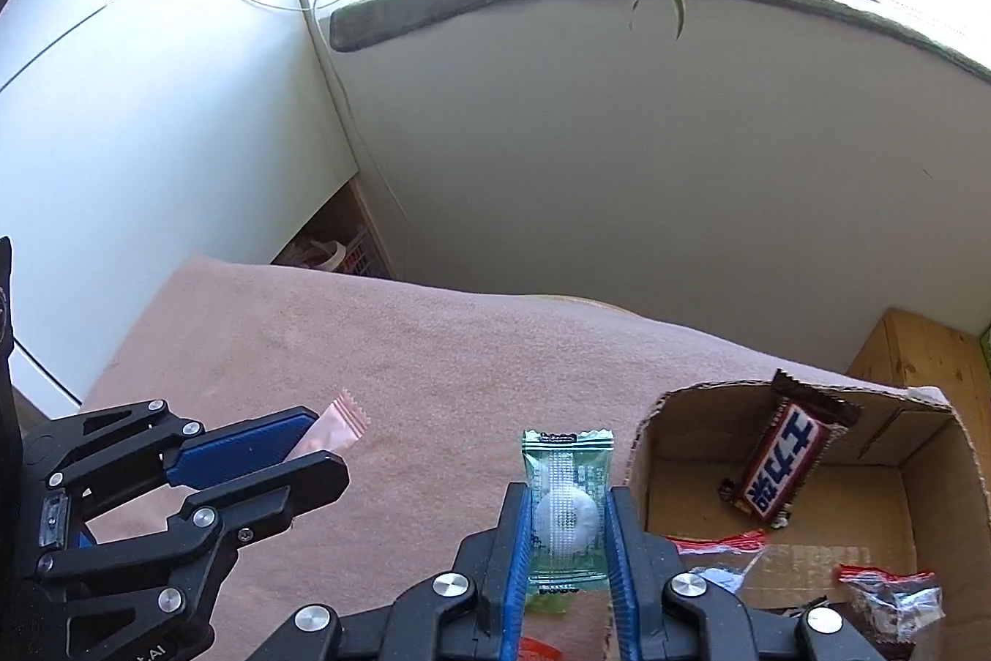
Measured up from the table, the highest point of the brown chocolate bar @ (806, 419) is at 7.0 cm.
